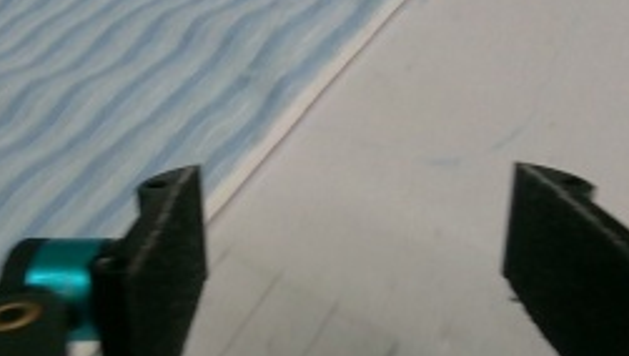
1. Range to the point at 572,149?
0.181 m.
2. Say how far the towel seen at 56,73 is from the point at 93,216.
Estimated: 0.087 m.
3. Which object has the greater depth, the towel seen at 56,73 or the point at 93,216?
The more distant is the towel seen at 56,73.
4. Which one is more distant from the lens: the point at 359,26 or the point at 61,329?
The point at 359,26, I'd say.
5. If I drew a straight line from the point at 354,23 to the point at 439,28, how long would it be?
It's about 0.036 m.
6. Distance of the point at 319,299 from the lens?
0.155 m.
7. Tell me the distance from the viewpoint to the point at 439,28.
0.228 m from the camera.
